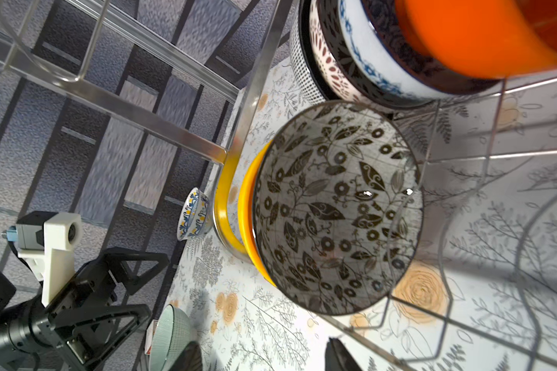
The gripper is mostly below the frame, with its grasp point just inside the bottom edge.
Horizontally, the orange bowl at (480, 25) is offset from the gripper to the right.
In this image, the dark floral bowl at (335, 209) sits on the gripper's right.
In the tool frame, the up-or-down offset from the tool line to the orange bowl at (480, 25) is 10.2 centimeters up.
